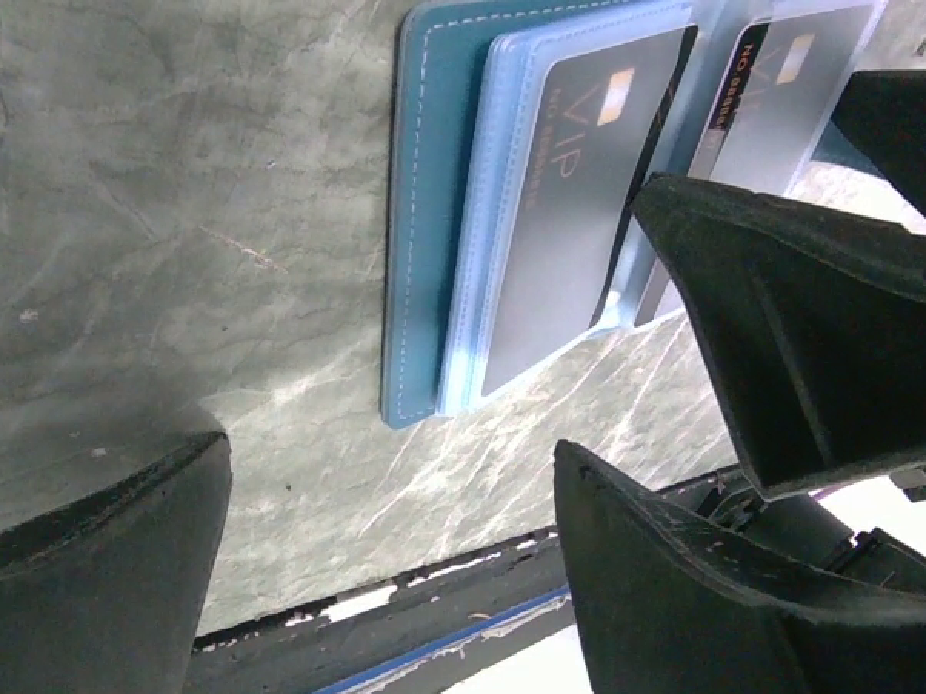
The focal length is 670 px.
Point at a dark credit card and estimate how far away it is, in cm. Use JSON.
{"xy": [606, 99], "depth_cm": 13.5}
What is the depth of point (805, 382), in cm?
14.0
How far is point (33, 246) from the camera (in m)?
0.10
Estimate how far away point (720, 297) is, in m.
0.16
